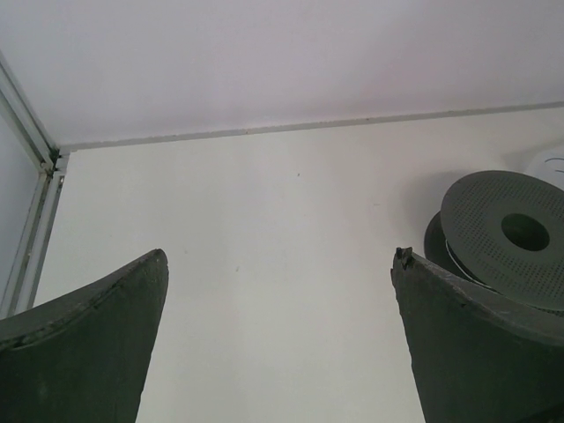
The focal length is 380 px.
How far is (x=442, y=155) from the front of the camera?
0.620m

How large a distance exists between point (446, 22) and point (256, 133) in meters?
0.336

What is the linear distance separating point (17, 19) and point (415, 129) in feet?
1.968

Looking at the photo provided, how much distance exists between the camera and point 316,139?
0.634 m

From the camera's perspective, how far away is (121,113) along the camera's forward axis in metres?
0.591

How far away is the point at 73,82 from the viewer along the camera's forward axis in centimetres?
53.9

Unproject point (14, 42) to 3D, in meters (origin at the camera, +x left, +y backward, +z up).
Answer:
(0.344, -0.484, 0.217)

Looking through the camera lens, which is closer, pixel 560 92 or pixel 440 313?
pixel 440 313

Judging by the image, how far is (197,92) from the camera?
58.8 centimetres

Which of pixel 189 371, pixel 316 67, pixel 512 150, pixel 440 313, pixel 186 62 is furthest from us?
pixel 512 150

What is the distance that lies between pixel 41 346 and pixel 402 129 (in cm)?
66.1

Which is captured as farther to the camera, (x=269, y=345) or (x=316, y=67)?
(x=316, y=67)

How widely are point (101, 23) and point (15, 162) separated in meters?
0.239

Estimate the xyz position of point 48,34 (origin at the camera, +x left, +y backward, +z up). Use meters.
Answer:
(0.301, -0.484, 0.227)

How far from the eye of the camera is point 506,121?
26.88 inches

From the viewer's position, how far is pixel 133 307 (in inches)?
4.48

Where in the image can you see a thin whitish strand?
(459,266)

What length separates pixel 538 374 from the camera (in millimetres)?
64
